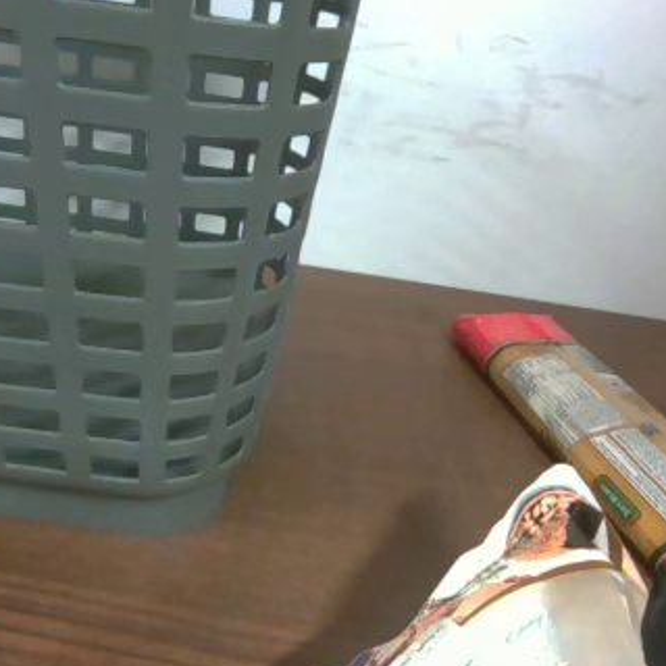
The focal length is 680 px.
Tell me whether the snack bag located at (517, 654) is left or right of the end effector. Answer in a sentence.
I'd say right.
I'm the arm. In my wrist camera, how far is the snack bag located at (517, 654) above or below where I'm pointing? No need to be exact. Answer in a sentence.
That's 4 inches down, gripper frame.
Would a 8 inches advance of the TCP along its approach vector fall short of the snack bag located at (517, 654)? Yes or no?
No
